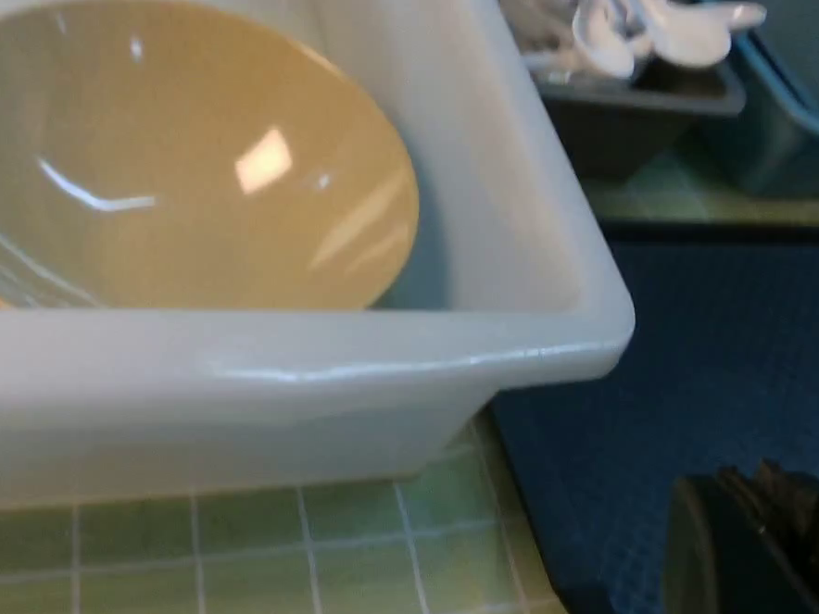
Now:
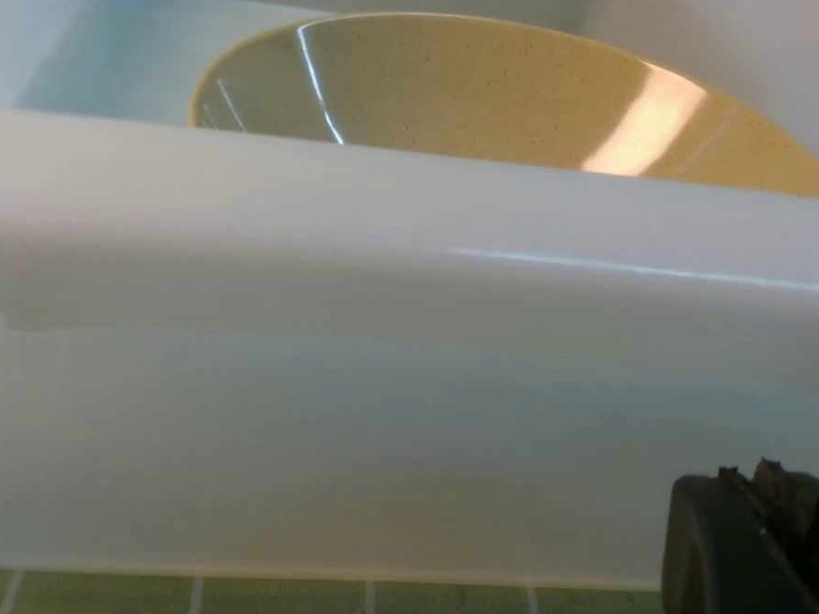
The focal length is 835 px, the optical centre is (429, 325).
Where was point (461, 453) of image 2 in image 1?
[113, 444]
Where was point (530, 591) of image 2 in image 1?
[192, 499]
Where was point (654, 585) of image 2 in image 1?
[280, 485]
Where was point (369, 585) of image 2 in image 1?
[75, 508]
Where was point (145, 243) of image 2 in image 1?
out of view
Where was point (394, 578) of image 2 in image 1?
[93, 501]
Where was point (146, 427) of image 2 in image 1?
out of view
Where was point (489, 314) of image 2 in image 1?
[94, 401]
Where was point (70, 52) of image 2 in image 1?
out of view
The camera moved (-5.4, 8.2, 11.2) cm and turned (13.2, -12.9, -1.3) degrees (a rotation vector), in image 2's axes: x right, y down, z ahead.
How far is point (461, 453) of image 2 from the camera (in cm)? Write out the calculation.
Same point in image 1: (113, 444)
Lens distortion: small
Corrected for the turn = (113, 444) rotated by (-13.2, 12.9, 1.3) degrees = (298, 633)
Shift in y = 633 - 453 = 180 px
Pixels from centre = 633 - 325 = 308 px
Depth = (focal length × move down - pixels from centre × move ahead) / shift = (835 × 8.2 - 308 × 11.2) / 180 = (6847 - 3449.6) / 180 = 3397.4 / 180 = 18.9 cm
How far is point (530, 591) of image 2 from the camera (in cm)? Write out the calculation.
Same point in image 1: (192, 499)
Lens distortion: small
Corrected for the turn = (192, 499) rotated by (-13.2, 12.9, 1.3) degrees = (370, 699)
Shift in x = 370 - 530 = -160 px
Pixels from centre = 370 - 429 = -59 px
Depth = (focal length × move right - pixels from centre × move ahead) / shift = (835 × (-5.4) - (-59) × 11.2) / (-160) = (-4509 - (-660.8)) / (-160) = -3848.2 / (-160) = 24.1 cm
